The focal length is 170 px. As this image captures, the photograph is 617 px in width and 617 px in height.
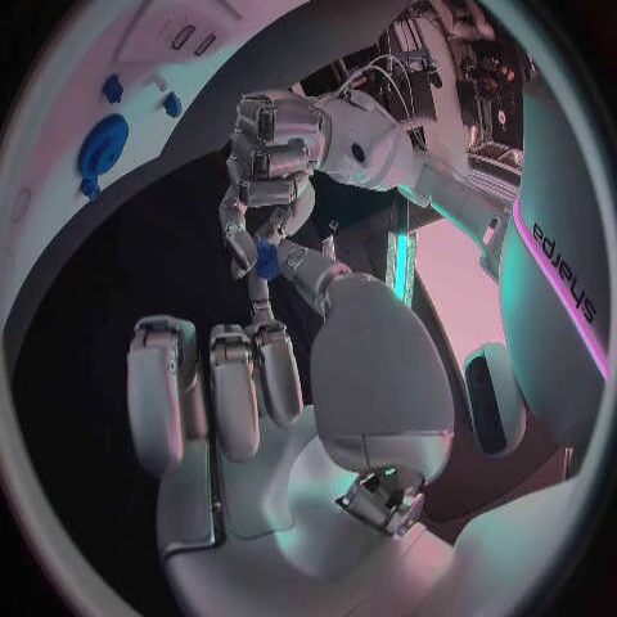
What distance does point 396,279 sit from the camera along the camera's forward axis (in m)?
0.693

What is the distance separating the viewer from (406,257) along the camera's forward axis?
0.654 metres

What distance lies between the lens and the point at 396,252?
675 millimetres
